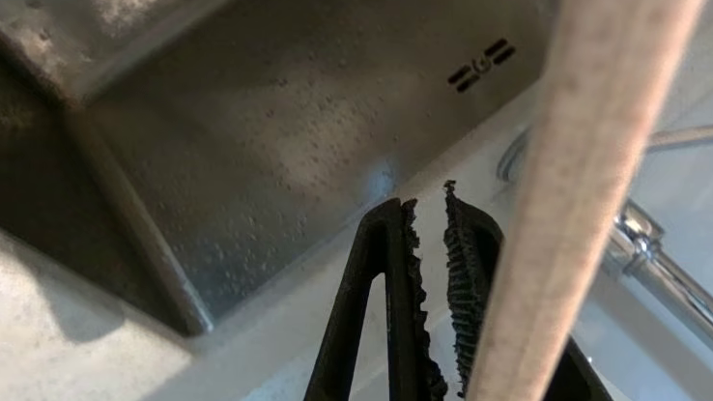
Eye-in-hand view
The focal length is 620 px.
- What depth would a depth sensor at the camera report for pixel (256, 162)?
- The camera is 0.412 metres from pixel (256, 162).
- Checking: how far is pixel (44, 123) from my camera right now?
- I'd say 0.392 metres.
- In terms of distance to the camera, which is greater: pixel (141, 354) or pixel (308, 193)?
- I'd go with pixel (308, 193).
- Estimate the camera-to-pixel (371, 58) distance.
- Maybe 0.431 metres.
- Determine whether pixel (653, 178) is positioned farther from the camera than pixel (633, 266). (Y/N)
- Y
